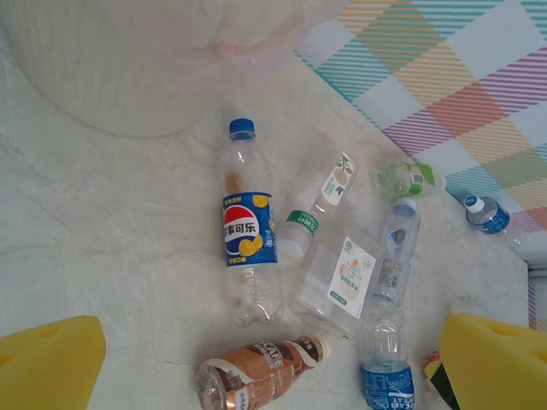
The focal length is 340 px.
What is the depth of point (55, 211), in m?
0.31
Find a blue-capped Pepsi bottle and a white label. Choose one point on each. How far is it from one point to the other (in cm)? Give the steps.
Blue-capped Pepsi bottle: pixel (253, 275), depth ≈ 35.1 cm
White label: pixel (352, 275), depth ≈ 42.6 cm
Offset in the image plane ≈ 12.4 cm
Depth offset = 42.6 - 35.1 = 7.5 cm
Straight-line distance = √(offset in the image plane² + depth offset²) = √(12.4² + 7.5²) = 14.5 cm
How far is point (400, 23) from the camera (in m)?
0.47
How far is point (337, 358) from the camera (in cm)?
44.6
